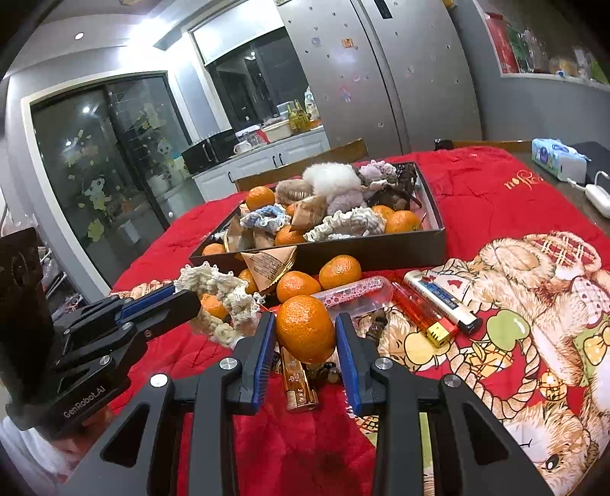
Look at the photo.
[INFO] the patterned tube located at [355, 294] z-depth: 6.5 in
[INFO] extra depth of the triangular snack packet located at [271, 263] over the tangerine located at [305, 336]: 4.3 in
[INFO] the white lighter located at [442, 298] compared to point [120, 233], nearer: The white lighter located at [442, 298]
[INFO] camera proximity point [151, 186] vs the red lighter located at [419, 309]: The red lighter located at [419, 309]
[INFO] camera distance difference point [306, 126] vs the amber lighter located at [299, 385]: 57.0 in
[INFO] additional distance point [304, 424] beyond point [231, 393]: 2.2 in
